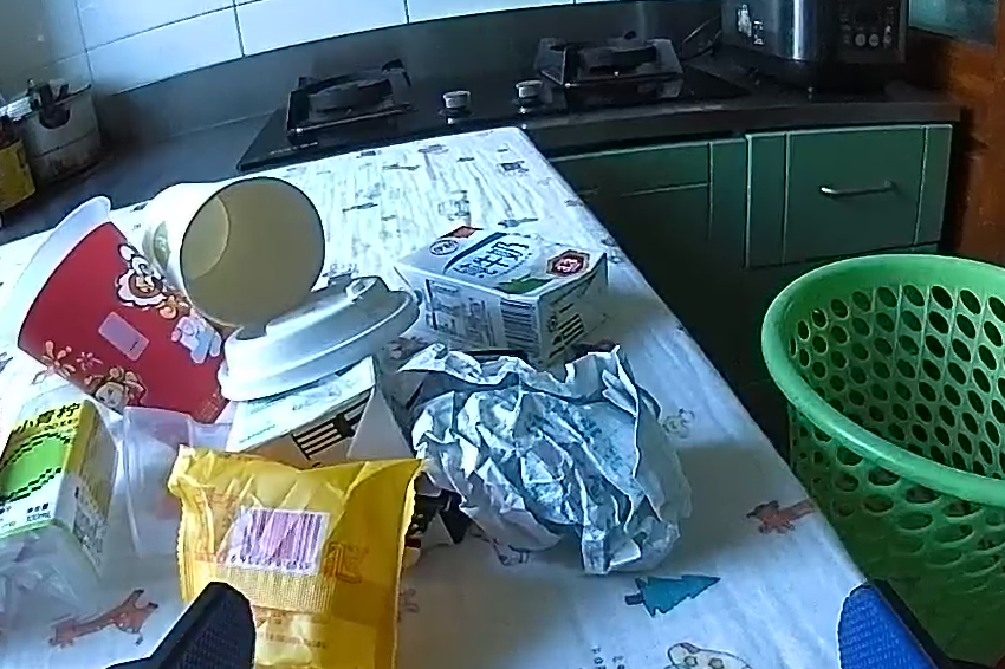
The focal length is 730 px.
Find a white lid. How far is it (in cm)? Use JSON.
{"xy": [318, 332], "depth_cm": 27.3}
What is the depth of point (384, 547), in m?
0.215
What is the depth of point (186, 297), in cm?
28.5
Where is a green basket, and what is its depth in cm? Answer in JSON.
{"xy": [957, 421], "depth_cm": 51.8}
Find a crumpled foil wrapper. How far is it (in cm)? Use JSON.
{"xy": [555, 462], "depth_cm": 23.6}
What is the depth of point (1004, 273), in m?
0.456
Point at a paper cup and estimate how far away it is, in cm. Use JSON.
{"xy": [247, 267], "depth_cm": 30.2}
